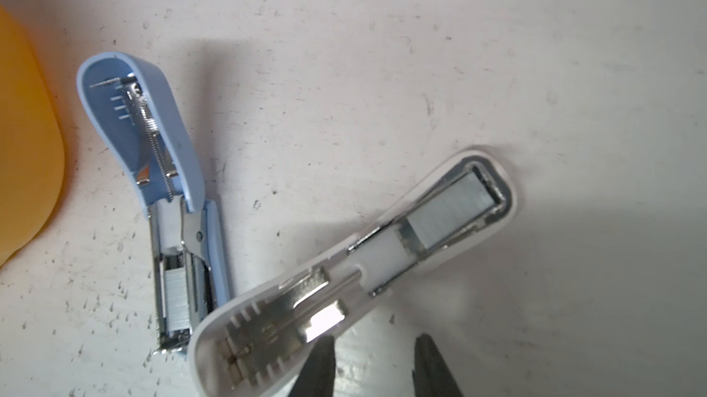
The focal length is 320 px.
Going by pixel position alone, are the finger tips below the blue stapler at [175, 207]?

yes

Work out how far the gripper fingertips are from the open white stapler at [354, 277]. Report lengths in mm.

23 mm

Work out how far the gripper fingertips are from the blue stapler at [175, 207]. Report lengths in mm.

90 mm

